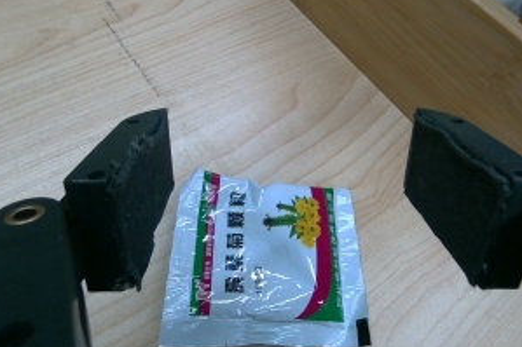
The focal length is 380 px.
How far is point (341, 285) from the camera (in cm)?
15.6
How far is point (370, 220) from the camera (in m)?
0.18
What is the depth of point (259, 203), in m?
0.16
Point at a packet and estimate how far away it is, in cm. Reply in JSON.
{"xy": [266, 288], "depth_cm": 14.6}
